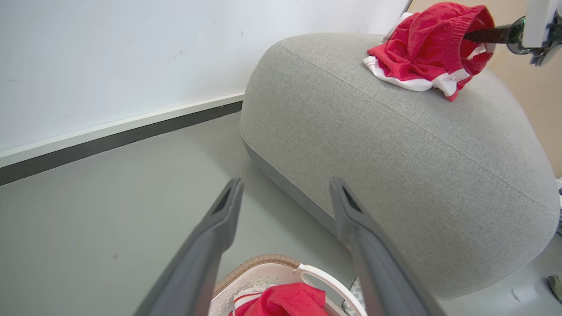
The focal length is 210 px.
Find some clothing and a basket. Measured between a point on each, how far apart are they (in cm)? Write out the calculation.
Clothing: pixel (295, 299), depth ≈ 23.1 cm
Basket: pixel (268, 269), depth ≈ 28.5 cm
Gap in the image plane ≈ 3.4 cm
Depth gap = 28.5 - 23.1 = 5.4 cm
Distance = sqrt(gap in the image plane^2 + depth gap^2) = sqrt(3.4^2 + 5.4^2) = 6.4 cm
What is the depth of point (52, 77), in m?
0.34
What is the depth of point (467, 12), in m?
0.27
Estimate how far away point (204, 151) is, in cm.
58.1
